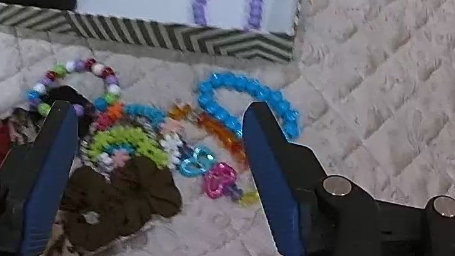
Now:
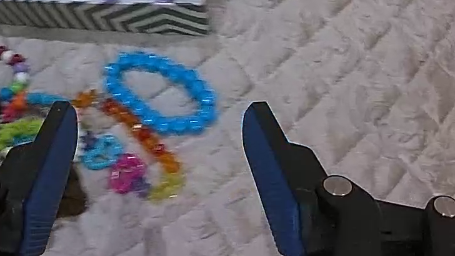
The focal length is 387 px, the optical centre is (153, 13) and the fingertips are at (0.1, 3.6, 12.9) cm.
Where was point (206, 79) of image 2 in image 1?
[290, 100]
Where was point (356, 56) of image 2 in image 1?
[413, 86]
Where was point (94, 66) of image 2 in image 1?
[186, 83]
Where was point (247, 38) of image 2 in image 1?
[323, 66]
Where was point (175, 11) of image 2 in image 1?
[268, 39]
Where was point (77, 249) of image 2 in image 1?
[169, 248]
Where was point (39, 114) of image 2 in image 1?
[134, 124]
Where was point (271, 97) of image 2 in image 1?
[343, 119]
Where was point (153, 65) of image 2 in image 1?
[242, 85]
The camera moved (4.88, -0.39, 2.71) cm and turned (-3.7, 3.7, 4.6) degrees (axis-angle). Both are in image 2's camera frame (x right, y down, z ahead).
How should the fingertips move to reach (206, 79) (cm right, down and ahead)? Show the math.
Match in image 1: (290, 100)
Lens distortion: too large to triangulate
Estimated depth ≈ 23.5 cm
Right of the camera = (x - centre x) * depth / focal length = (206 - 153) * 23.5 / 387 = 3.2 cm
Down from the camera = (y - centre y) * depth / focal length = (79 - 13) * 23.5 / 387 = 4.0 cm
Offset = (right, down, depth) - fingertips = (3.2, 4.0, 23.5) - (0.1, 3.6, 12.9) = (3.1, 0.4, 10.6) cm
Between the fingers? no
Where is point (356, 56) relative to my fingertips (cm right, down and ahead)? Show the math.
Match in image 1: (413, 86)
Lens distortion: too large to triangulate
Estimated depth ≈ 21.8 cm
Right of the camera ≈ 12.7 cm
Down from the camera ≈ 2.7 cm
Offset = (right, down, depth) - fingertips = (12.7, 2.7, 21.8) - (0.1, 3.6, 12.9) = (12.6, -0.9, 8.9) cm
Between the fingers? no
